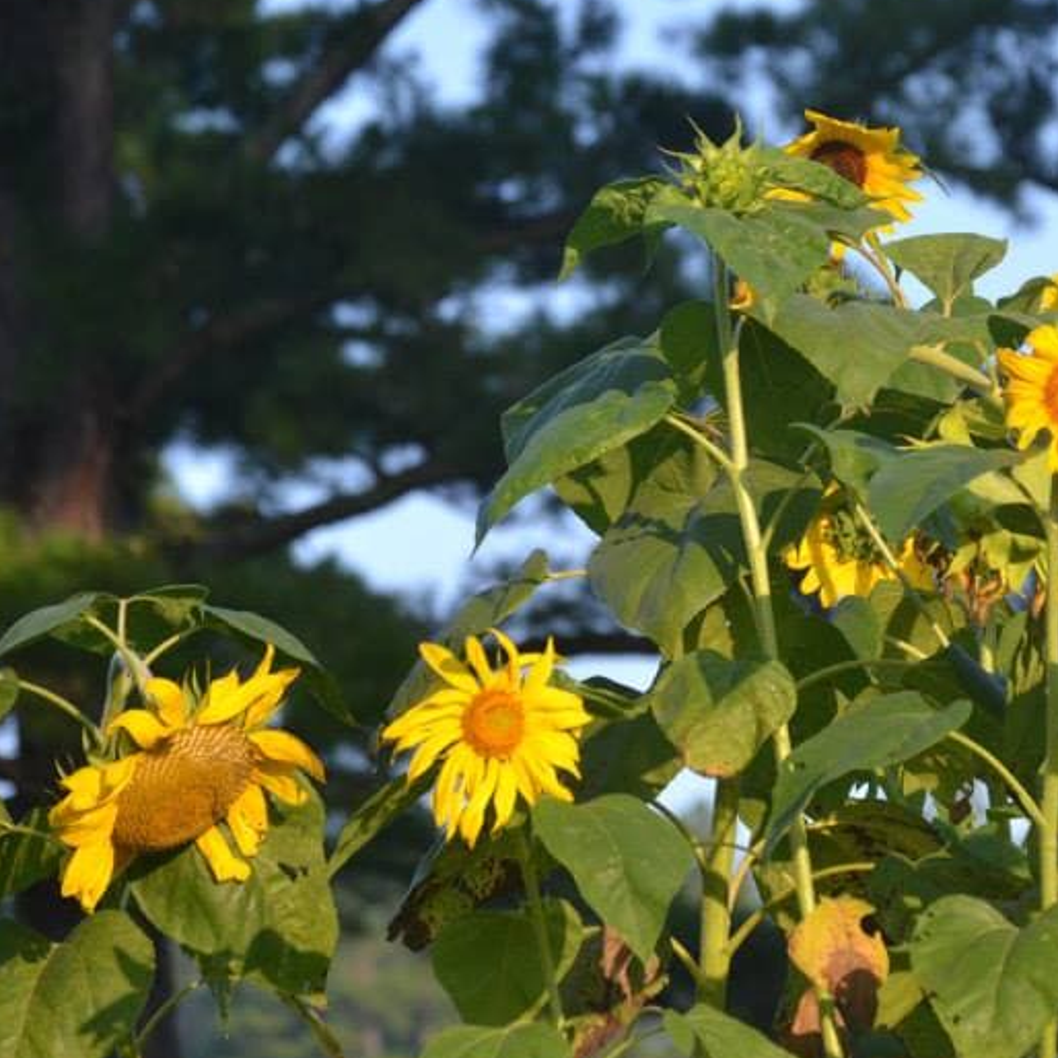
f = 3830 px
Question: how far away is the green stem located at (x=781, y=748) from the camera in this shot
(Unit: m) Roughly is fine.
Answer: 2.6 m.

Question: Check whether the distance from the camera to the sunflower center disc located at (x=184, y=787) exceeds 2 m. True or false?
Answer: True.

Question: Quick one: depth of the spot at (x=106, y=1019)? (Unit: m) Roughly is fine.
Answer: 2.6 m.

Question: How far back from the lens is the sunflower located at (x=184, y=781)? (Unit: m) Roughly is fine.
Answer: 2.5 m.

